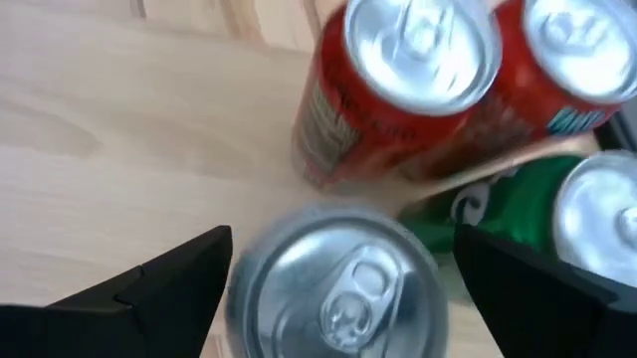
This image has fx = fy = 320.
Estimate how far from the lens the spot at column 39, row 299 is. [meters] 0.182
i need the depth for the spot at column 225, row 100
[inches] 8.9
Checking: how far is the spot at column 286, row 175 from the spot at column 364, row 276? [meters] 0.137
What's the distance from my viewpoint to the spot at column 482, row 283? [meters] 0.091
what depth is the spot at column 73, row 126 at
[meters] 0.207
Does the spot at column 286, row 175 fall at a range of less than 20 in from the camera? yes
